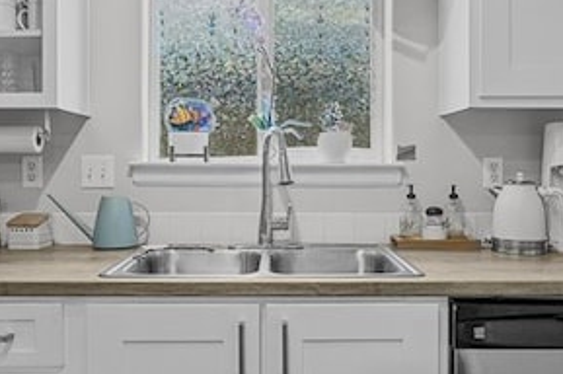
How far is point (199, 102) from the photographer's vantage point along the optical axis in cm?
245

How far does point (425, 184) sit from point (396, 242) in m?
0.25

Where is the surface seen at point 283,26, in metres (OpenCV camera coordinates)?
(0.01, -0.58, 2.53)

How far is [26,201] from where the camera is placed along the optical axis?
2.45 meters

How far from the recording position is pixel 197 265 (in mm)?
2330

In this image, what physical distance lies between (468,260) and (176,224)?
3.24 ft

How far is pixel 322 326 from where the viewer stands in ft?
5.75

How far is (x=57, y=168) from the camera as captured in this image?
96.6 inches

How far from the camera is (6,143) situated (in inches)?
88.4

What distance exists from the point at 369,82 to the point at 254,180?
551 mm

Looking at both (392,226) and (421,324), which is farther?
(392,226)

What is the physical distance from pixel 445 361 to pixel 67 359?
0.93 m

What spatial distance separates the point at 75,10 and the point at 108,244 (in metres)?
0.77

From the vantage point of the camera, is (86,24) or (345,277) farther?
(86,24)

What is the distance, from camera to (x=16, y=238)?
231 centimetres

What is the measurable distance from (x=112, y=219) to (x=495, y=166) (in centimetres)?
132

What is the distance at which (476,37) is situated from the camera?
82.2 inches

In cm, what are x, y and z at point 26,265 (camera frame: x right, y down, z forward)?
(-72, 22, 199)

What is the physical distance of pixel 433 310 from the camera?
1.75m

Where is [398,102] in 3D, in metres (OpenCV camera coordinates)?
(0.41, -0.30, 2.46)

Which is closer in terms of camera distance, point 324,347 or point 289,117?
point 324,347
